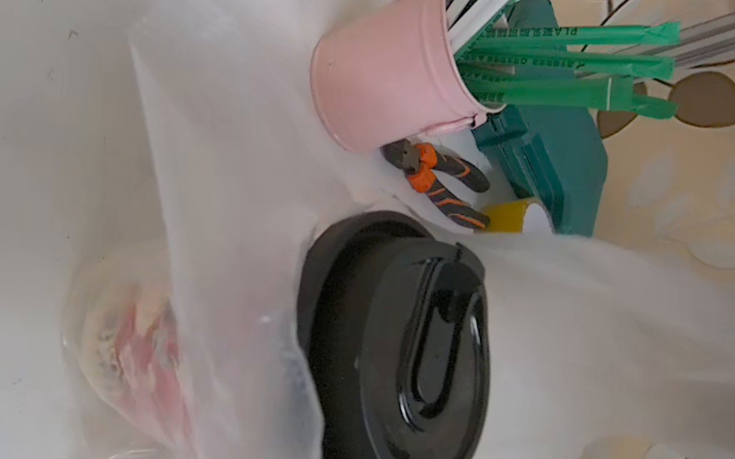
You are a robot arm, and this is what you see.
Q: Tell me how far into the scene point <384, 132> sits, measured from the camera. Don't use digits.
A: forty-two centimetres
Q: distance from camera to point <687, 249>? Don't use digits.
A: seventy-six centimetres
Q: Nearer to camera: point <80, 304>, or point <682, 67>?
A: point <80, 304>
Q: If you measured straight from point <80, 304> to point <682, 67> with a ruler, what would you get? Don't use digits.
A: eighty-two centimetres
